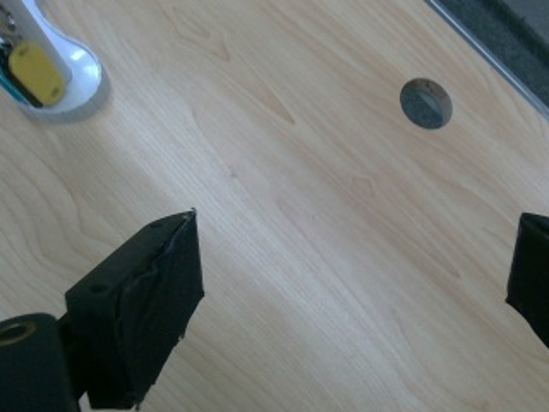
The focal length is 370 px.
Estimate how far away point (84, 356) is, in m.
0.060
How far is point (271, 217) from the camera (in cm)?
26.9
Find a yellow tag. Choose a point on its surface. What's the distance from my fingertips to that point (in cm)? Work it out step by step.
Where the fingertips would meet: pixel (351, 227), depth: about 11.2 cm
Yellow tag: pixel (33, 69), depth: about 21.3 cm
Ahead = object depth - fingertip depth = 21.3 - 11.2 = 10.1 cm
Right of the fingertips: about -17.5 cm
Down from the fingertips: about -8.5 cm
Straight-line distance = sqrt(ahead^2 + right^2 + down^2) = sqrt(10.1^2 + (-17.5)^2 + (-8.5)^2) = 21.9 cm
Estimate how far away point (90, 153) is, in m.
0.250
